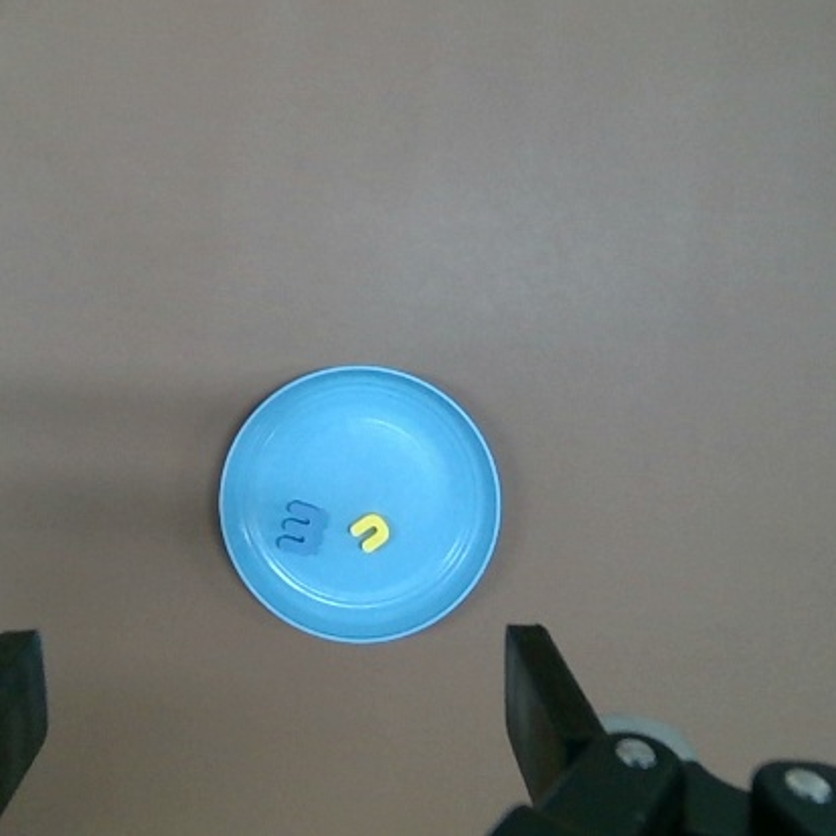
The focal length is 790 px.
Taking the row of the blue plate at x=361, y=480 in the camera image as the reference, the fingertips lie below it.
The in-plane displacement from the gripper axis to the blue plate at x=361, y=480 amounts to 3.8 centimetres to the right and 7.8 centimetres down.
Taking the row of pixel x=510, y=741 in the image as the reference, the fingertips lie above it.
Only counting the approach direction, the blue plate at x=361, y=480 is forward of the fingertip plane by 39.5 centimetres.
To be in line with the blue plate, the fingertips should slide 3.8 centimetres to the right.
